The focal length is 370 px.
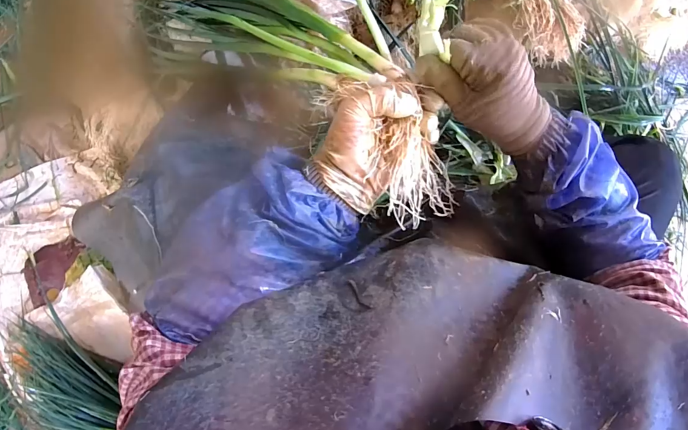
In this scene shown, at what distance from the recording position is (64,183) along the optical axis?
72.2cm

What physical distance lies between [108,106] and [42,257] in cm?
46.1

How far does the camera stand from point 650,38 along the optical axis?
0.670m

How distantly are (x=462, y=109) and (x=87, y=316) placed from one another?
847 mm

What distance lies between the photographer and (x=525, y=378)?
153 millimetres

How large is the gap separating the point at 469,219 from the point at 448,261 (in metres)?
0.196

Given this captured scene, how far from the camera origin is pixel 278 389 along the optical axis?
0.198 m

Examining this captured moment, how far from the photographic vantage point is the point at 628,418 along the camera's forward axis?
0.123 m

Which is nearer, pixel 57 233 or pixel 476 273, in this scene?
pixel 476 273

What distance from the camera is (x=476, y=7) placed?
50.8 cm

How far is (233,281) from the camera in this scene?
286 millimetres

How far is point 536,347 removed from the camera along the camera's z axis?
169 millimetres

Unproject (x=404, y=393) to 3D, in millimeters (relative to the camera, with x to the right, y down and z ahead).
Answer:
(33, 101, 191)

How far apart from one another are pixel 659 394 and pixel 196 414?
0.249m

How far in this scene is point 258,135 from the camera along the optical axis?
1.787 feet

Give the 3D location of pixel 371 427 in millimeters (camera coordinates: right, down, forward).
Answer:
(13, 112, 173)

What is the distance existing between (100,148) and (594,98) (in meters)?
1.051

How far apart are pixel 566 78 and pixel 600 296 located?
68.4 centimetres

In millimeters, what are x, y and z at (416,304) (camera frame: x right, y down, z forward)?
(48, 59, 238)
